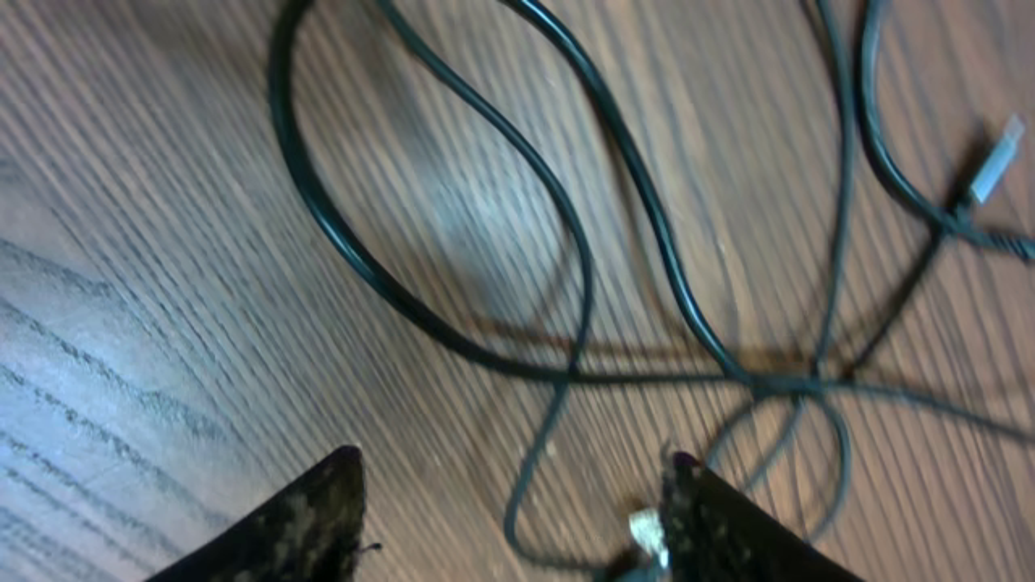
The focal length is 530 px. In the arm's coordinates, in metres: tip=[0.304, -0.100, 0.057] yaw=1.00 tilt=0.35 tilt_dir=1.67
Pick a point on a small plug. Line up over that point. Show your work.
Small plug: at (1000, 156)
Where the gripper would land: (454, 352)
Error right in the image ≈ 0.199 m
Error up in the image ≈ 0.061 m
Image right, in the arm's axes = (cos(yaw), sin(yaw)) = (cos(1.00), sin(1.00)) = (0.540, 0.841)
Image up, in the arm's axes = (-sin(yaw), cos(yaw)) = (-0.841, 0.540)
Move = error right * image right + error up * image up = 0.199 * (0.540, 0.841) + 0.061 * (-0.841, 0.540) = (0.056, 0.200) m
New position = tip + move = (0.304, -0.100) + (0.056, 0.200) = (0.360, 0.100) m
Distance to move = sqrt(0.056^2 + 0.200^2) = 0.208 m
Lined up before moving (within 0.02 m)? 0.208 >= 0.02, so no
